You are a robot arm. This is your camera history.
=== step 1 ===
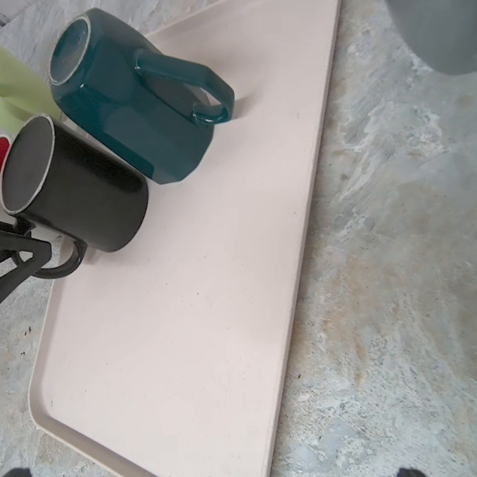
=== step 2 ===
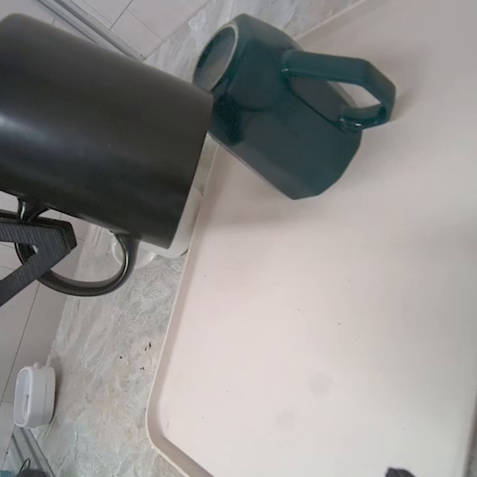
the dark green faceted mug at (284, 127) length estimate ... 0.127 m
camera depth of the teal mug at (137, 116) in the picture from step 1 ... 0.268 m
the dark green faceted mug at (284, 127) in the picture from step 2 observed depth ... 0.247 m
